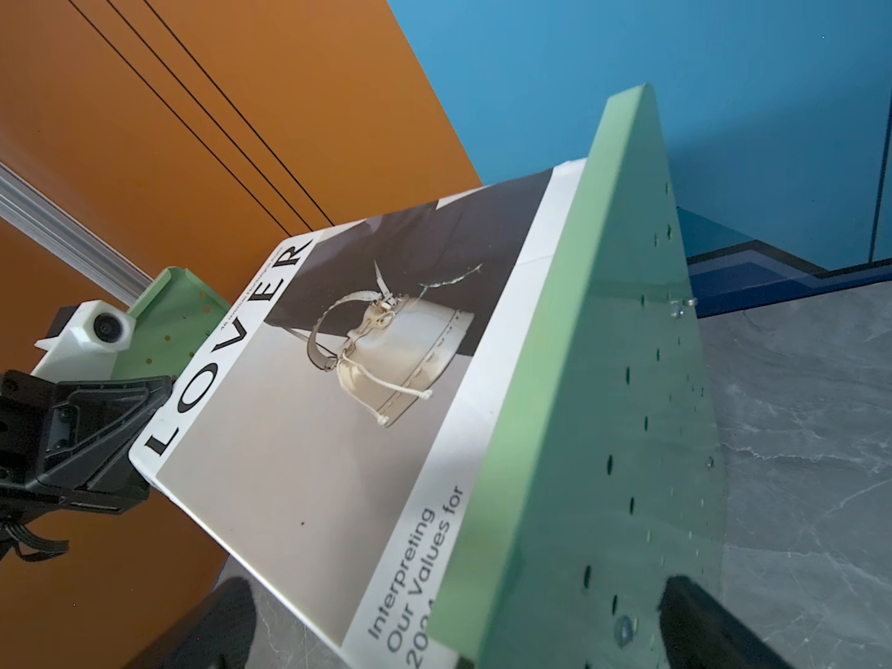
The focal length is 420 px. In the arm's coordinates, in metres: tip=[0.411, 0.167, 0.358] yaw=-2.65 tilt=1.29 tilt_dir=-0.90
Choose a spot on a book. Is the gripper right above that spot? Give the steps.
Book: pixel (314, 442)
Where the gripper would land: (449, 598)
Gap right in the image ≈ -0.058 m
Gap up in the image ≈ 0.059 m
Image right, in the arm's axes = (cos(yaw), sin(yaw)) = (cos(-2.65), sin(-2.65)) = (-0.882, -0.472)
Image up, in the arm's axes = (-sin(yaw), cos(yaw)) = (0.472, -0.882)
Move = gap right × image right + gap up × image up = -0.058 × (-0.882, -0.472) + 0.059 × (0.472, -0.882) = (0.079, -0.025) m
New position = tip + move = (0.411, 0.167) + (0.079, -0.025) = (0.490, 0.142) m
Length of the move = √(0.079² + (-0.025)²) = 0.083 m
Lined up (within 0.02 m)? 0.083 ≥ 0.02, so no
